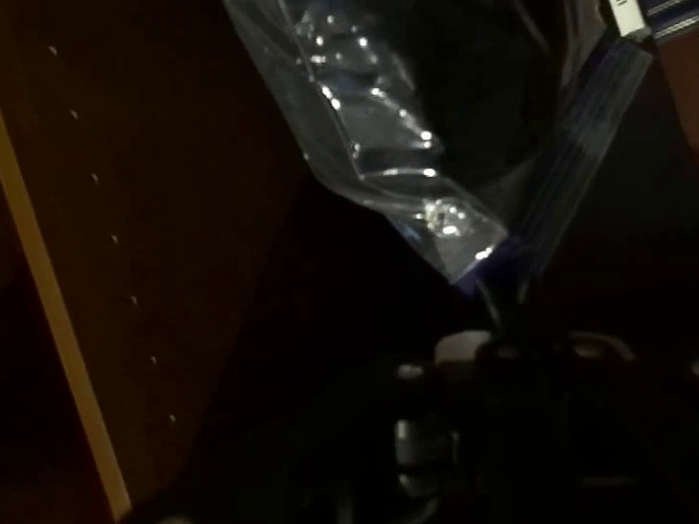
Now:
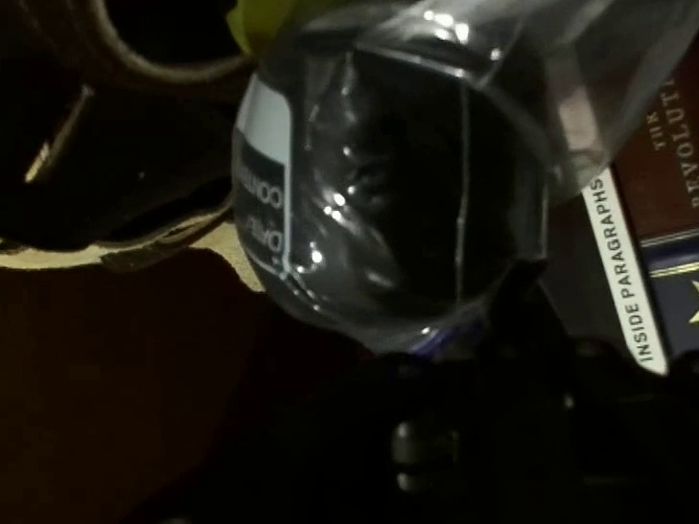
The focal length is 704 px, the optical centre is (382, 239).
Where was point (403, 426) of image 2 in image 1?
on the gripper
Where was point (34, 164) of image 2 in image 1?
out of view
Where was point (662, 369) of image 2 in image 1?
[633, 7]
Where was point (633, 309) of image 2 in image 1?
out of view
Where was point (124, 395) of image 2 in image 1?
[234, 129]
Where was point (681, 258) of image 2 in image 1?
out of view
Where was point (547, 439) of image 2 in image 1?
on the gripper
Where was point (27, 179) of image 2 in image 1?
out of view
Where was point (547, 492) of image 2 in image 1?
on the gripper
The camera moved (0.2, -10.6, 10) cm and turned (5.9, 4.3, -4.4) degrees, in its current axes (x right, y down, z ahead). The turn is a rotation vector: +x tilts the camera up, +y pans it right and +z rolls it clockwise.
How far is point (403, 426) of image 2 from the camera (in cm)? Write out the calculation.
In image 1: it moves with the camera, so can't triangulate
Depth by eye ≈ 11.4 cm
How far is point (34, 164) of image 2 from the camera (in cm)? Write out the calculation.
In image 1: out of view, so can't triangulate
Depth by eye ≈ 15.7 cm
